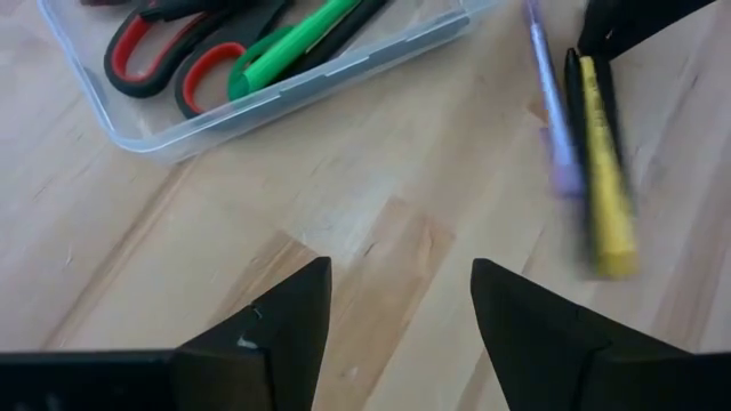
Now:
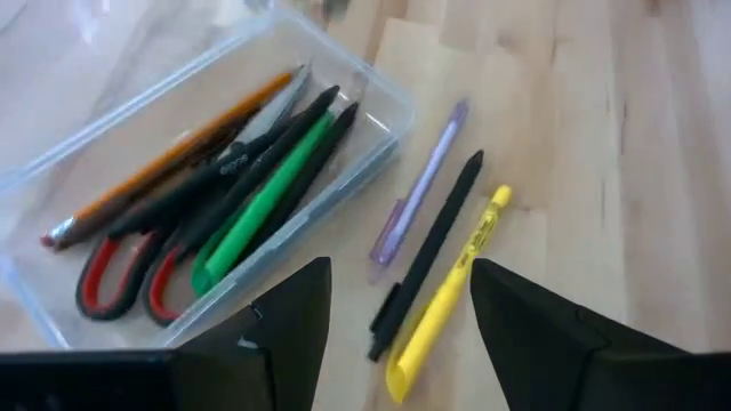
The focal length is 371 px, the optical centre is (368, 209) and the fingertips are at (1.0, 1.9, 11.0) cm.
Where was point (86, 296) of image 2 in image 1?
[115, 64]
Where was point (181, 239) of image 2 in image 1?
[224, 36]
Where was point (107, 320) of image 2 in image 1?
[135, 97]
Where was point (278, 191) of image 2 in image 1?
[332, 18]
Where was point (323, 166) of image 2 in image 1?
[384, 5]
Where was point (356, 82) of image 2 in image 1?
out of view
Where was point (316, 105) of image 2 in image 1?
out of view
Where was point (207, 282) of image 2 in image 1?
[243, 88]
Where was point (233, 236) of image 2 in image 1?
[277, 51]
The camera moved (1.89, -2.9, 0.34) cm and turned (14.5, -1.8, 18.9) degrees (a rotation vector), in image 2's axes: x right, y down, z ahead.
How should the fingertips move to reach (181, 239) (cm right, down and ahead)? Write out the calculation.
Same point in image 1: (224, 36)
Lens distortion: small
Without the rotation = (224, 36) rotated by (-14.5, 1.8, -18.9) degrees = (216, 188)
Shift in y = 188 - 239 = -51 px
Pixels from centre = 188 - 209 = -21 px
Depth = (focal length · move down - pixels from centre · move ahead) / shift = (371 · (-2.9) - (-21) · 0.34) / (-51) = (-1075.9 - (-7.14)) / (-51) = -1068.76 / (-51) = 21.0 cm
Right of the camera = (x - centre x) · depth / focal length = (181 - 368) · 21.0 / 371 = -10.6 cm
Down from the camera = (y - centre y) · depth / focal length = (239 - 209) · 21.0 / 371 = 1.7 cm
From the fingertips = (right, down, depth) - fingertips = (-10.6, 1.7, 21.0) - (1.0, 1.9, 11.0) = (-11.6, -0.2, 10.0) cm
Between the fingers? no
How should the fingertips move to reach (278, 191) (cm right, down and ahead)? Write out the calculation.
Same point in image 1: (332, 18)
Lens distortion: small
Without the rotation = (332, 18) rotated by (-14.5, 1.8, -18.9) degrees = (306, 142)
Shift in y = 142 - 191 = -49 px
Pixels from centre = 142 - 209 = -67 px
Depth = (focal length · move down - pixels from centre · move ahead) / shift = (371 · (-2.9) - (-67) · 0.34) / (-49) = (-1075.9 - (-22.78)) / (-49) = -1053.12 / (-49) = 21.5 cm
Right of the camera = (x - centre x) · depth / focal length = (278 - 368) · 21.5 / 371 = -5.2 cm
Down from the camera = (y - centre y) · depth / focal length = (191 - 209) · 21.5 / 371 = -1.0 cm
From the fingertips = (right, down, depth) - fingertips = (-5.2, -1.0, 21.5) - (1.0, 1.9, 11.0) = (-6.2, -2.9, 10.5) cm
Between the fingers? no
